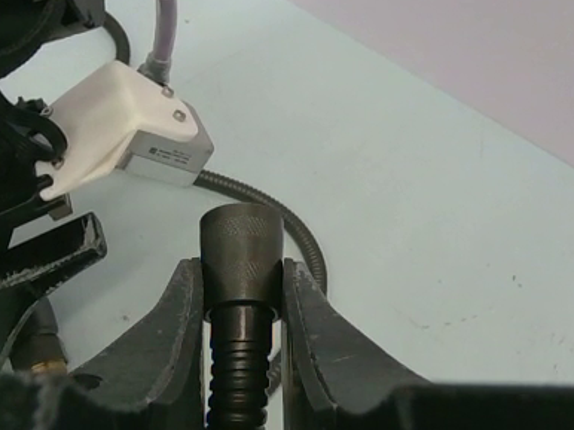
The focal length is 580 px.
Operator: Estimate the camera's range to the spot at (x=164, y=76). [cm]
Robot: Looks like 26.5 cm.
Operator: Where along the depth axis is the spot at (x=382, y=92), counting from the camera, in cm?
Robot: 61.8 cm.
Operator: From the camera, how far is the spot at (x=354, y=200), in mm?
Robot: 496 mm or so.
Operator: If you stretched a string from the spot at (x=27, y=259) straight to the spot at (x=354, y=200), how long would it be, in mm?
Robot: Around 310 mm.
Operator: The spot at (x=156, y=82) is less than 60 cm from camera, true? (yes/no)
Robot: Yes
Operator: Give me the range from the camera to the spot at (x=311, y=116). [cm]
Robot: Estimated at 55.9 cm.
